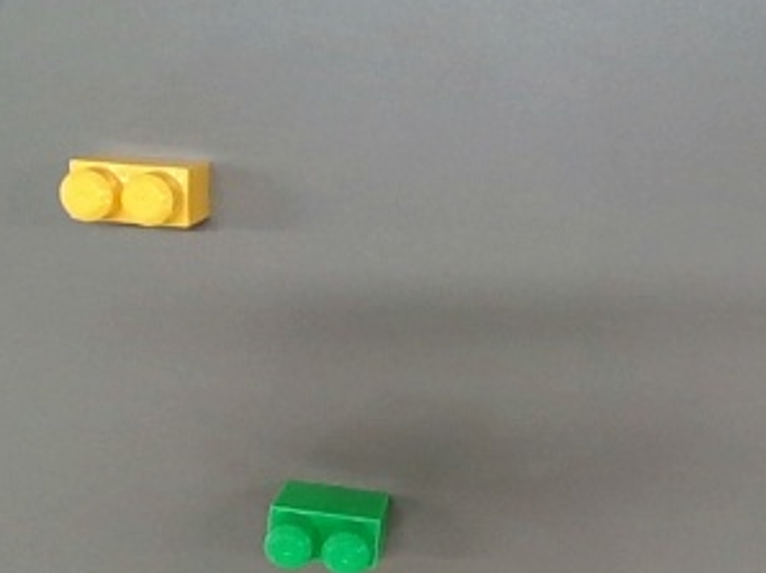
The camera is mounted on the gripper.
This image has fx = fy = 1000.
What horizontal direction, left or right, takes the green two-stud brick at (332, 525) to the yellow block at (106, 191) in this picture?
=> left
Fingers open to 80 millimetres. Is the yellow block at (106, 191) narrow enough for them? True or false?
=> true
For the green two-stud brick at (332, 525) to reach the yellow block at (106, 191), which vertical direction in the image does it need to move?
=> up
